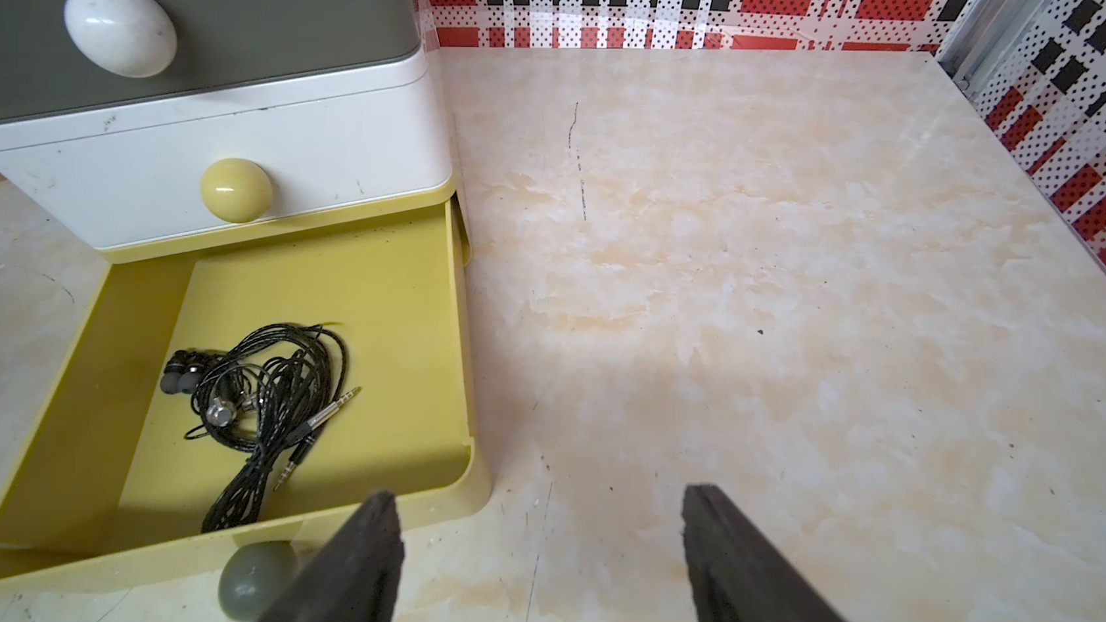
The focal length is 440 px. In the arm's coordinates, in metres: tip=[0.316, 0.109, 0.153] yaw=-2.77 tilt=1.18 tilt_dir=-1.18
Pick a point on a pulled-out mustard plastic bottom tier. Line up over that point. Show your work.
Pulled-out mustard plastic bottom tier: at (111, 493)
Going straight down, the gripper lands at: (555, 609)
Error right in the image ~ -0.231 m
Error up in the image ~ 0.043 m
Image right, in the arm's axes = (cos(yaw), sin(yaw)) = (cos(-2.77), sin(-2.77)) = (-0.932, -0.363)
Image up, in the arm's axes = (-sin(yaw), cos(yaw)) = (0.363, -0.932)
Move = error right * image right + error up * image up = -0.231 * (-0.932, -0.363) + 0.043 * (0.363, -0.932) = (0.231, 0.044) m
Target = tip + move = (0.316, 0.109) + (0.231, 0.044) = (0.547, 0.153) m
Distance to move = sqrt(0.231**2 + 0.044**2) = 0.235 m
Lined up already (within 0.02 m)? 0.235 >= 0.02, so no
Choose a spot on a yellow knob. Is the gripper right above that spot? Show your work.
Yellow knob: at (234, 181)
Going straight down, the gripper lands at: (555, 609)
Error right in the image ~ -0.145 m
Error up in the image ~ 0.138 m
Image right, in the arm's axes = (cos(yaw), sin(yaw)) = (cos(-2.77), sin(-2.77)) = (-0.932, -0.363)
Image up, in the arm's axes = (-sin(yaw), cos(yaw)) = (0.363, -0.932)
Move = error right * image right + error up * image up = -0.145 * (-0.932, -0.363) + 0.138 * (0.363, -0.932) = (0.185, -0.076) m
Target = tip + move = (0.316, 0.109) + (0.185, -0.076) = (0.501, 0.033) m
Distance to move = sqrt(0.185**2 + (-0.076)**2) = 0.200 m
Lined up (within 0.02 m)? 0.200 >= 0.02, so no
